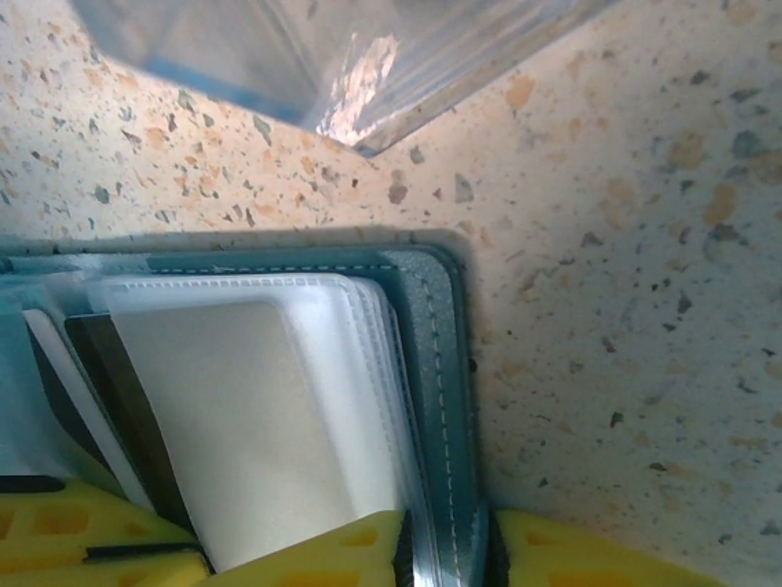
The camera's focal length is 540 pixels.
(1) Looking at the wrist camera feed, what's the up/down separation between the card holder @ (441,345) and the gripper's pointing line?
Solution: 3.6 cm up.
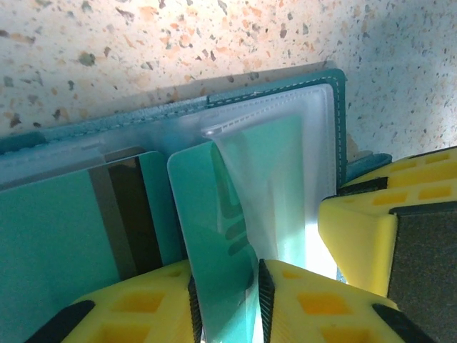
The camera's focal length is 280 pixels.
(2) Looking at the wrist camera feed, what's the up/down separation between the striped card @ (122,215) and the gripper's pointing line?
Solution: 3.0 cm up.
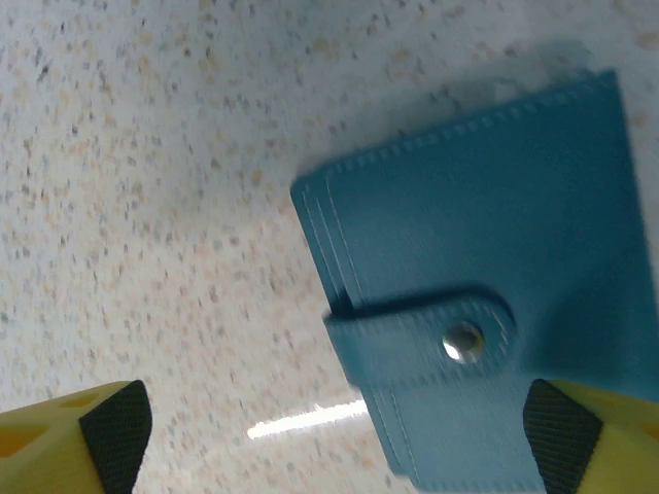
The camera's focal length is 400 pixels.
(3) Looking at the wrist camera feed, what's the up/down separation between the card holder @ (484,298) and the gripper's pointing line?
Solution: 1.8 cm up.
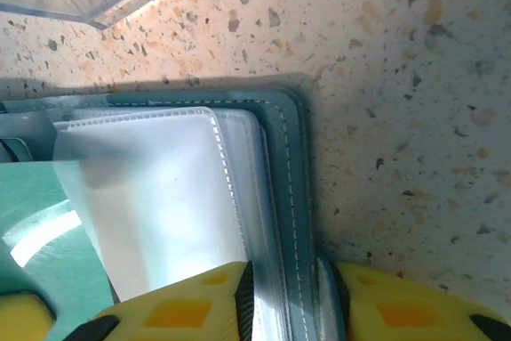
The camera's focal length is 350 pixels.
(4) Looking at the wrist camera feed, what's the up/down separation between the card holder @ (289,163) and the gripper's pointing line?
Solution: 3.4 cm up.
